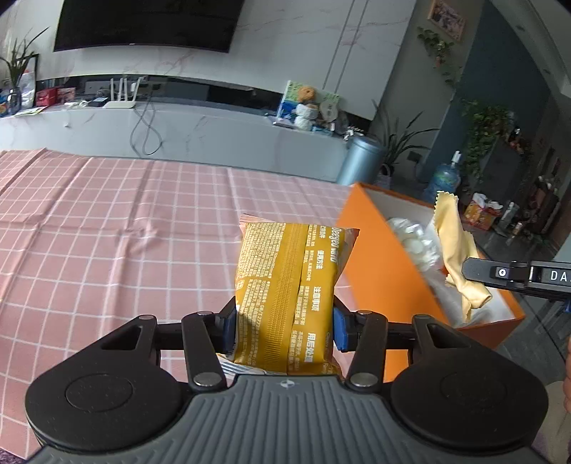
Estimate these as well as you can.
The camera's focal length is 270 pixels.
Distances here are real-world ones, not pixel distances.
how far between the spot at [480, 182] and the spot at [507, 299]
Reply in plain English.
In the real scene, the spot at [480, 182] and the spot at [507, 299] are separated by 265.2 cm, point to point.

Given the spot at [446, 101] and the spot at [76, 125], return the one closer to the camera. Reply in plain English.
In the depth comparison of the spot at [446, 101] and the spot at [76, 125], the closer one is the spot at [76, 125].

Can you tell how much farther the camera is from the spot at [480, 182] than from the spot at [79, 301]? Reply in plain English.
From the camera, the spot at [480, 182] is more distant than the spot at [79, 301] by 199.9 cm.

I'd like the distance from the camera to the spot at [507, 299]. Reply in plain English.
Measured from the camera, the spot at [507, 299] is 30.0 cm away.

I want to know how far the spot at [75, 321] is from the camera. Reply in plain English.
In this image, the depth of the spot at [75, 321] is roughly 20.8 cm.

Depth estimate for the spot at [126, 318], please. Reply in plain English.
The spot at [126, 318] lies at roughly 23.9 cm from the camera.

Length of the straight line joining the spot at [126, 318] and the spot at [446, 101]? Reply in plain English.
The spot at [446, 101] lies at a distance from the spot at [126, 318] of about 269.1 cm.

